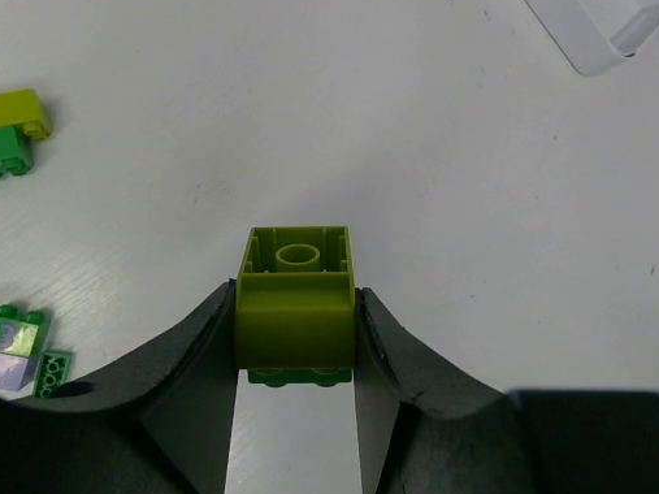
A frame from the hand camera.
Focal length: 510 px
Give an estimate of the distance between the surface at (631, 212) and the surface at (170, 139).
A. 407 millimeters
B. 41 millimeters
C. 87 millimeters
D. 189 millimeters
A

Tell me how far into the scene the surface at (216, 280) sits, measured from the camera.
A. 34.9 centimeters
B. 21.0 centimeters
A

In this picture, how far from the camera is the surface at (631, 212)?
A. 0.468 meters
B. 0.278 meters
A

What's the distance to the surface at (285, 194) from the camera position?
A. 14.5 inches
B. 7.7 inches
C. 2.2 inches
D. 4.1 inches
A

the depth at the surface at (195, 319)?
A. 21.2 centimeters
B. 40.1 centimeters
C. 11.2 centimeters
C

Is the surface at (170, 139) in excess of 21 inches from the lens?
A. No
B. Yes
A

